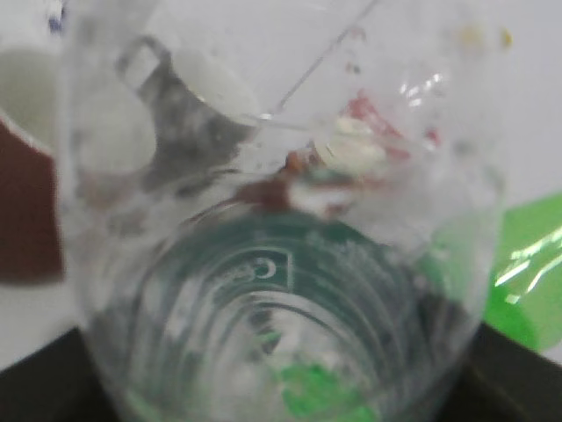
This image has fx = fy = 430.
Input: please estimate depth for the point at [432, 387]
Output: 7.3 cm or so.
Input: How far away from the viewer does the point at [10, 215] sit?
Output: 17.9 cm, roughly.
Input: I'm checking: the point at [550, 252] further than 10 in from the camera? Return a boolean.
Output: False
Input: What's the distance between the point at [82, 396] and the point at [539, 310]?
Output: It comes to 15.8 cm.
